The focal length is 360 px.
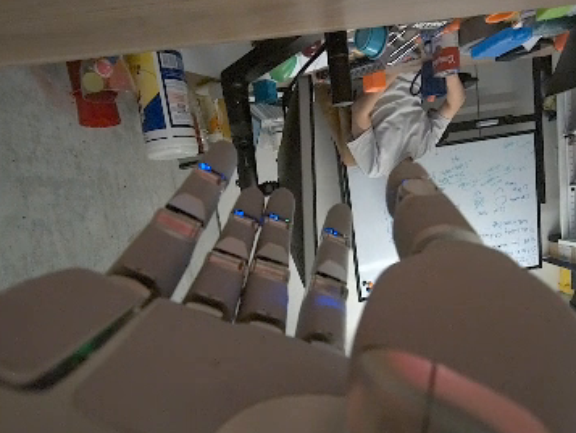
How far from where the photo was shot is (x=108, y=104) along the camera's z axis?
785 millimetres

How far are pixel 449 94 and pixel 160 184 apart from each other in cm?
127.3

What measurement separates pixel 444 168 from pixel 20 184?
6.294 ft

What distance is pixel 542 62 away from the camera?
6.663 feet

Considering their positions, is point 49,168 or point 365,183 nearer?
point 49,168

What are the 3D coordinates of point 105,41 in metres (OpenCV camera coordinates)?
(-0.208, -0.186, 0.461)

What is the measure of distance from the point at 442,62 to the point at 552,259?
2092 mm

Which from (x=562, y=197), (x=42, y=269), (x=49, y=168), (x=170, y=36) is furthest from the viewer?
(x=562, y=197)

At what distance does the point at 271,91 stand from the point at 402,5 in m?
0.764

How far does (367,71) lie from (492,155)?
1.346m

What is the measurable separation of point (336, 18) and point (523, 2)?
265mm

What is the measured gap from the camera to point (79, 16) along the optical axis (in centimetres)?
40.1

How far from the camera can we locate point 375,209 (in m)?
1.986

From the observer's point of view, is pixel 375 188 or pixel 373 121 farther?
pixel 375 188

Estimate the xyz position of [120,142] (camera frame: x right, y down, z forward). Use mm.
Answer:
(-444, -179, 1046)

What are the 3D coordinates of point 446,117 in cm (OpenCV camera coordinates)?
(77.2, -44.1, 167.9)

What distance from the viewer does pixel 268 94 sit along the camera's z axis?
118.1 centimetres

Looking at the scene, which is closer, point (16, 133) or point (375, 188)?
point (16, 133)

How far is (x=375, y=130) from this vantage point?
164.9cm

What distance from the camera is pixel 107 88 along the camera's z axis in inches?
29.00

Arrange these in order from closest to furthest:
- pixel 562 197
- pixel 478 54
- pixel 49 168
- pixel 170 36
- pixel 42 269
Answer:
pixel 170 36
pixel 42 269
pixel 49 168
pixel 478 54
pixel 562 197

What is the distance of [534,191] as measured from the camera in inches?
81.53

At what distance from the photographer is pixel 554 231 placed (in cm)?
226.6
